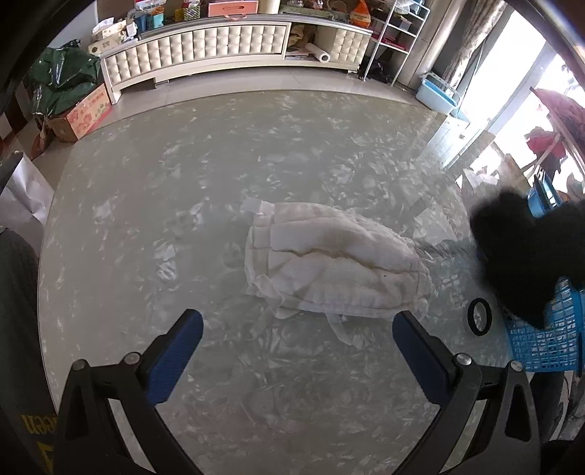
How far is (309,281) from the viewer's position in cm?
15.5

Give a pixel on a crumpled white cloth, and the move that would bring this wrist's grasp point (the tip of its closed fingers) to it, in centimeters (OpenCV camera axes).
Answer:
(329,263), offset (2.4, -2.1, 2.8)

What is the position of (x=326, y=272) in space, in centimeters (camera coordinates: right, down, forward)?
(2.1, 2.0, 15.7)

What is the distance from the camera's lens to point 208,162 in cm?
20.4

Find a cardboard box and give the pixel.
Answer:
[84,117]

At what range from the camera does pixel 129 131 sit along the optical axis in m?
0.21

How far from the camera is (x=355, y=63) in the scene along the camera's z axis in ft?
3.88

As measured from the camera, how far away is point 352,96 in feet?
1.02

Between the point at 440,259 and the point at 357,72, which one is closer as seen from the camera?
the point at 440,259

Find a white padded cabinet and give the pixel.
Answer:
(227, 48)

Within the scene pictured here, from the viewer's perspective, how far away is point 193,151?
0.21m

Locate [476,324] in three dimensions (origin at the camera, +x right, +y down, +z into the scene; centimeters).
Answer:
(20.6, 9.0, 18.1)

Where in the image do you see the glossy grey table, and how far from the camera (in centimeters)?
[183, 183], 18.9 centimeters

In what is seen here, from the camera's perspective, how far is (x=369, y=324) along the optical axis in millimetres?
167

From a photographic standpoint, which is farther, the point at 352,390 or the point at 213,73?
the point at 213,73

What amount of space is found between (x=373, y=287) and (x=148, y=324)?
17.3cm

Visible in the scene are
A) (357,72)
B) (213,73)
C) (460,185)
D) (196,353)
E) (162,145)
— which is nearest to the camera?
(196,353)

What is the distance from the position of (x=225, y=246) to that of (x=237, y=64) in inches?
54.71

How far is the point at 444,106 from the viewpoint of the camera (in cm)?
123.2

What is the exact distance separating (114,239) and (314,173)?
0.20 meters

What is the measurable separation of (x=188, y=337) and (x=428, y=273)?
0.19 m

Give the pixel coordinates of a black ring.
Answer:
(480, 316)
